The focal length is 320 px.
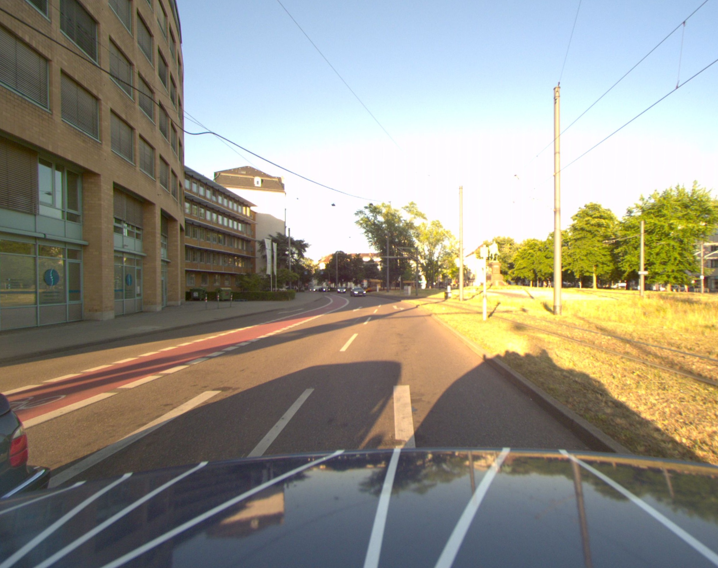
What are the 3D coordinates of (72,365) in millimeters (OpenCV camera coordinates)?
(-6825, 1978, 8741)

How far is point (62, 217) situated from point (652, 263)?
6850cm

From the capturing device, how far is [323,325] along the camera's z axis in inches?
592

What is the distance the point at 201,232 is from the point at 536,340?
48.0 meters

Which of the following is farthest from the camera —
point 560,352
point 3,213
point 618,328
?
point 3,213

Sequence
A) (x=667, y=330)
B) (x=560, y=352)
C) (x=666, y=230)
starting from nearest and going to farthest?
(x=560, y=352) → (x=667, y=330) → (x=666, y=230)

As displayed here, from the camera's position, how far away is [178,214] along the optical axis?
27.7 m

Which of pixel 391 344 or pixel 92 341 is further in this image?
pixel 92 341

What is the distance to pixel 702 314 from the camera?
13625 millimetres

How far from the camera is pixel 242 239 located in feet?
191

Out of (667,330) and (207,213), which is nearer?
(667,330)

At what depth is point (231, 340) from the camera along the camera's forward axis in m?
11.5

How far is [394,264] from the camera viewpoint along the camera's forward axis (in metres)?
71.9

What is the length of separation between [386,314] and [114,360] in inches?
518

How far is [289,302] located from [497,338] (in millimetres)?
28406

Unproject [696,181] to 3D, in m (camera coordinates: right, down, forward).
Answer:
(48.17, -14.65, 40.21)

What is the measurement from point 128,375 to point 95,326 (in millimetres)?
9827

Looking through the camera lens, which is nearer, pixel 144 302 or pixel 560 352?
pixel 560 352

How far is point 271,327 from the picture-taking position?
14.9 m

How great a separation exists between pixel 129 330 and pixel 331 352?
10.4m

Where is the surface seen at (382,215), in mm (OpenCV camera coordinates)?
(5671, -14561, 68561)

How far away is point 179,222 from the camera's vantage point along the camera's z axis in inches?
1099

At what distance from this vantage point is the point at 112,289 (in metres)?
17.3
